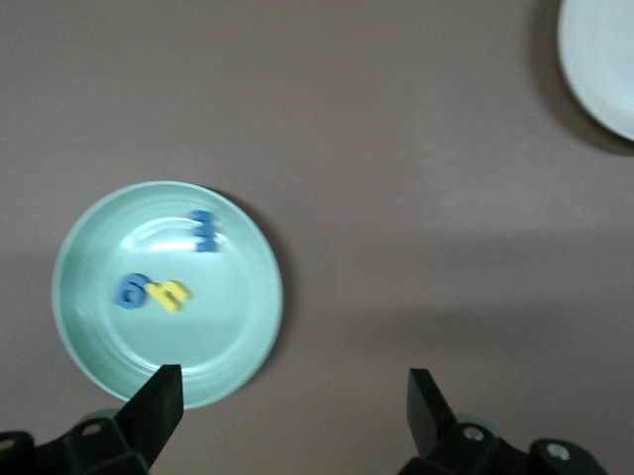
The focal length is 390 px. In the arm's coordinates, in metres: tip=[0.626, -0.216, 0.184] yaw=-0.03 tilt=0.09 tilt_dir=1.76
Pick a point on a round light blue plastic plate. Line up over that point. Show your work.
Round light blue plastic plate: at (221, 333)
Spot straight below the gripper: (313, 309)
Error right in the picture ≈ -0.084 m
Error up in the picture ≈ -0.020 m
Picture right, in the arm's axes = (cos(yaw), sin(yaw)) = (cos(-0.03), sin(-0.03)) = (1.000, -0.030)
Picture up, in the arm's axes = (-sin(yaw), cos(yaw)) = (0.030, 1.000)
Move = error right × picture right + error up × picture up = -0.084 × (1.000, -0.030) + (-0.020) × (0.030, 1.000) = (-0.085, -0.017) m
New position = tip + move = (0.626, -0.216) + (-0.085, -0.017) = (0.541, -0.233) m
Distance to move = √((-0.085)² + (-0.017)²) = 0.087 m
Lined up already (within 0.02 m)? 0.087 ≥ 0.02, so no
